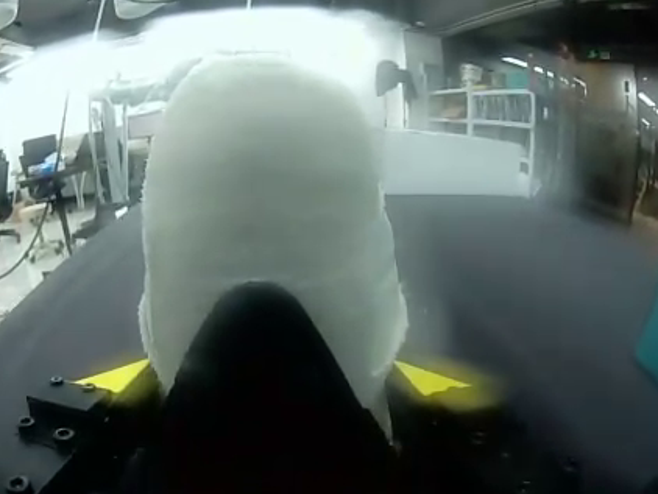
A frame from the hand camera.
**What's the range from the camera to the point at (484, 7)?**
Approximately 3.18m.

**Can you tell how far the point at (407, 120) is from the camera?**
4.76m or so.

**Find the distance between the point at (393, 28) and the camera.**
Around 4.20m.

